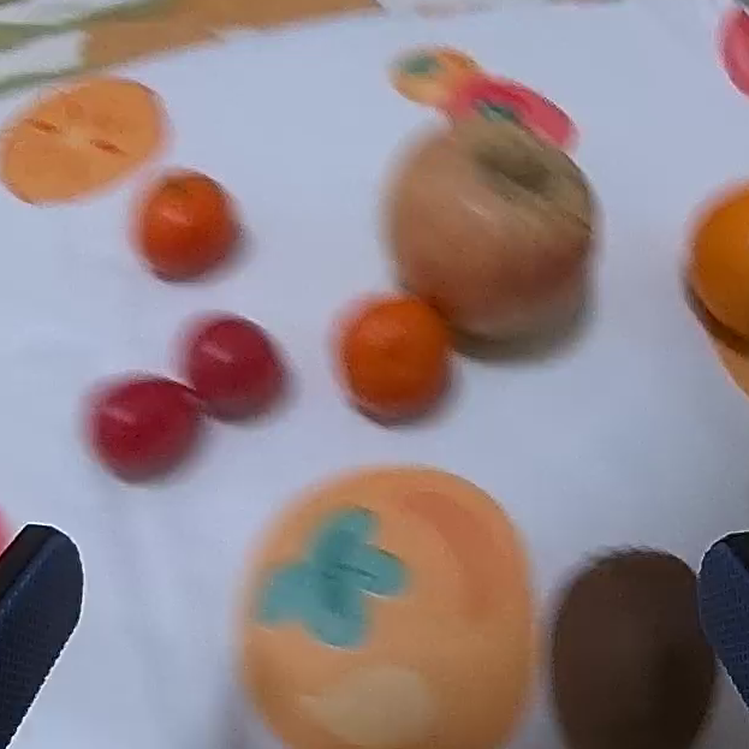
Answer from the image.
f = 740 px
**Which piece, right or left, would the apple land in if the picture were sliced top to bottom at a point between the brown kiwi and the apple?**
left

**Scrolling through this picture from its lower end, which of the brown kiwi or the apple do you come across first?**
the brown kiwi

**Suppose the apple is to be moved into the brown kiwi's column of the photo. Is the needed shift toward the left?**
no

